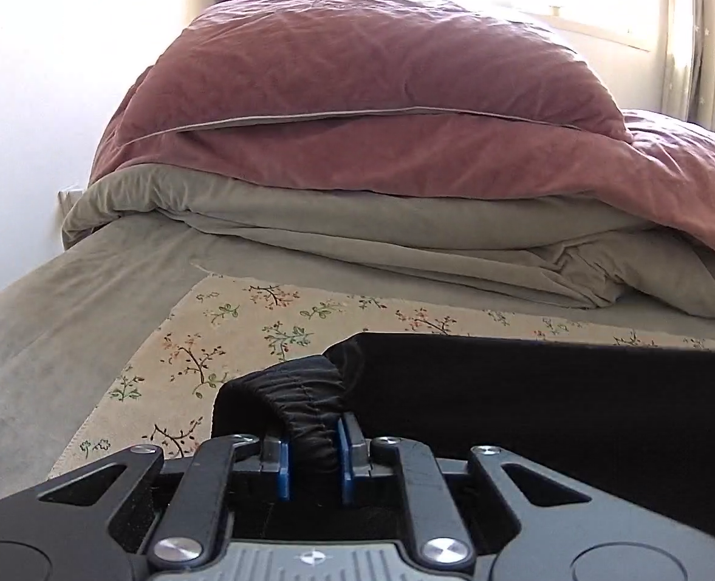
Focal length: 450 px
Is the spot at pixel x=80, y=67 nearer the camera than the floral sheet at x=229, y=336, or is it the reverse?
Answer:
floral sheet at x=229, y=336
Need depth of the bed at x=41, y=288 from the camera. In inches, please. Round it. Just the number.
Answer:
17
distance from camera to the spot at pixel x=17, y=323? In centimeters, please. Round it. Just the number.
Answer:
37
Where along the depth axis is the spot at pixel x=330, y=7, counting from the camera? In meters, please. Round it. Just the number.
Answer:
0.52
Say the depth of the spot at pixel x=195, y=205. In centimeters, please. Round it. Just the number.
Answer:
57
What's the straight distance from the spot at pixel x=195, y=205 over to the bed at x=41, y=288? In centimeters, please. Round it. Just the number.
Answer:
23
